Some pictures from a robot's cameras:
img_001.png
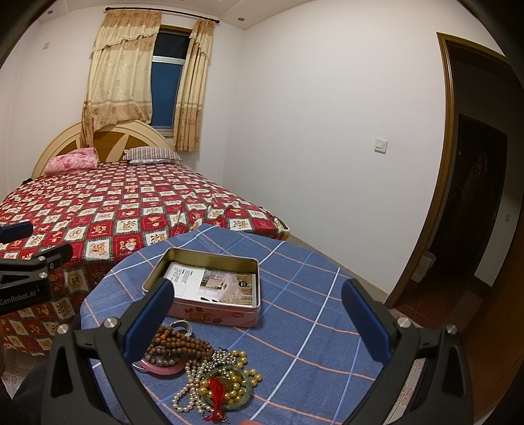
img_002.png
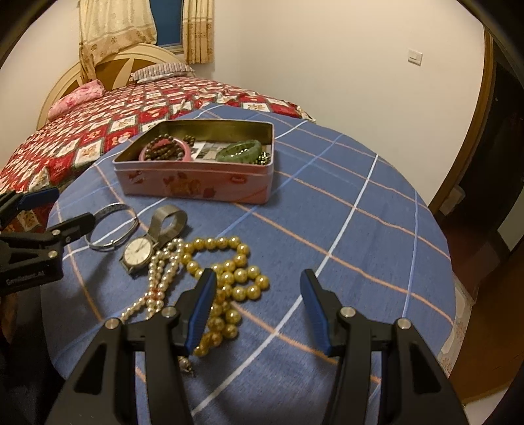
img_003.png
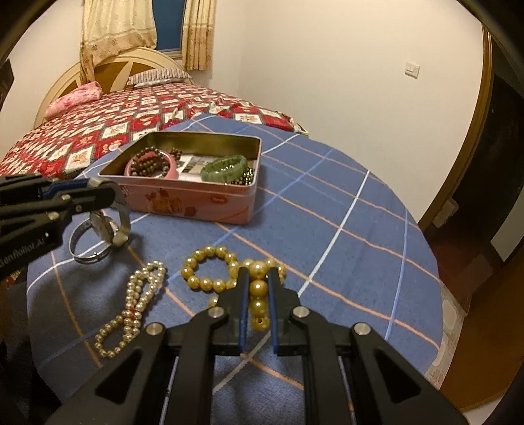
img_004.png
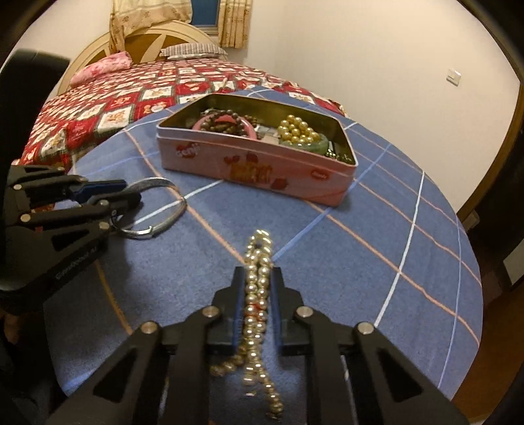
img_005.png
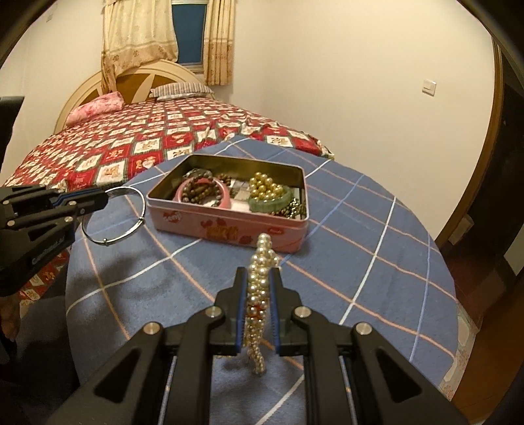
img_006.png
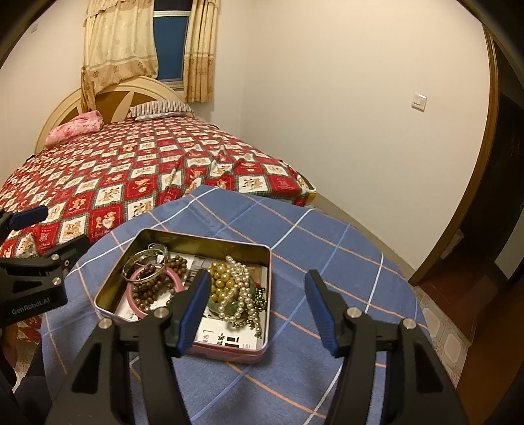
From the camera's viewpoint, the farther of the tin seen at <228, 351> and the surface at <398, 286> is the surface at <398, 286>.
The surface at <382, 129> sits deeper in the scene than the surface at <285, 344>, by 769 millimeters.
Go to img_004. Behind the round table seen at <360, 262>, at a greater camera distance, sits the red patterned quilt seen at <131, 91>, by 240 millimeters.
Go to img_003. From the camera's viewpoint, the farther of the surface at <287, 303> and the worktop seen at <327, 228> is the worktop seen at <327, 228>.
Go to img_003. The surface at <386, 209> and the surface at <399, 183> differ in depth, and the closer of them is the surface at <386, 209>.
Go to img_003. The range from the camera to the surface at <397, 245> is 211 millimeters.
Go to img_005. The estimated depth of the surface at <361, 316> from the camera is 171 millimeters.
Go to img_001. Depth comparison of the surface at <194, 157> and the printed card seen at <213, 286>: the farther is the surface at <194, 157>.
